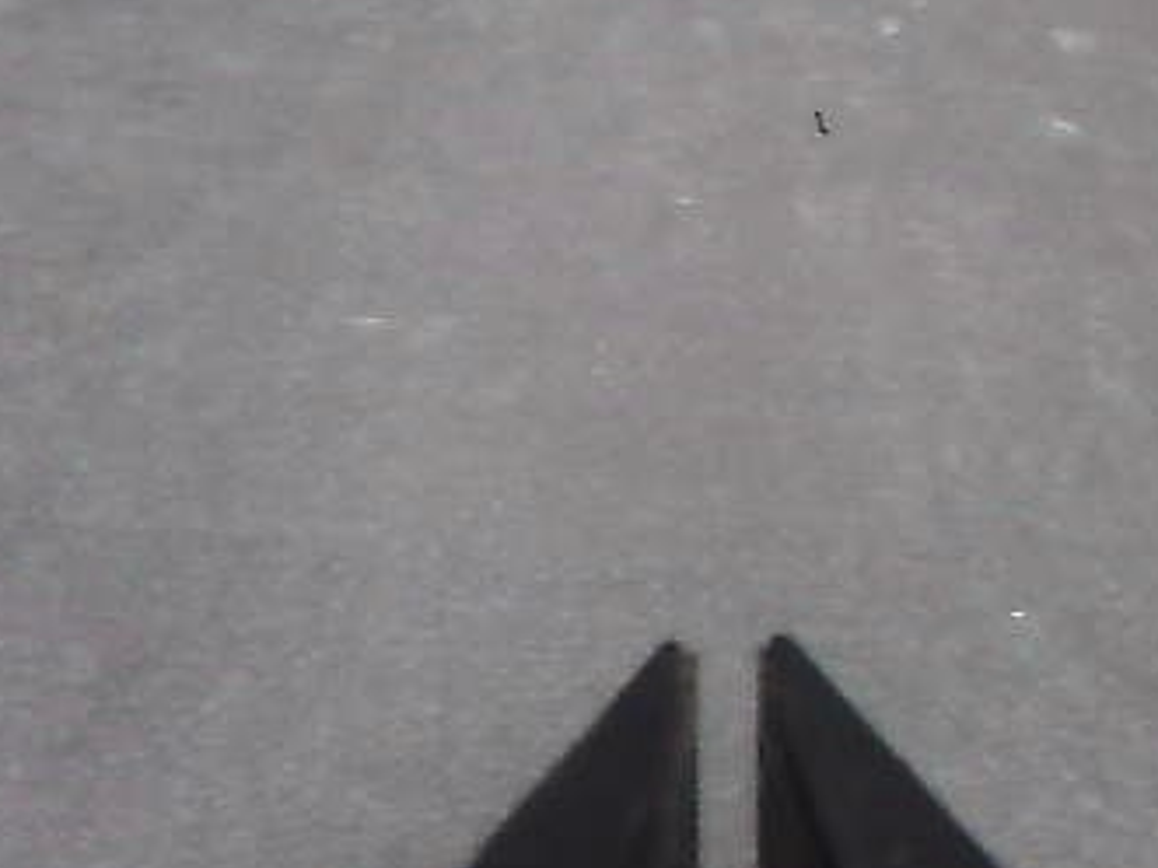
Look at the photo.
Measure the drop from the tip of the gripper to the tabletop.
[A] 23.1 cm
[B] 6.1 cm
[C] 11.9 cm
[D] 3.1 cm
[C]
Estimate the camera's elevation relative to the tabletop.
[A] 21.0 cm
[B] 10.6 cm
[A]
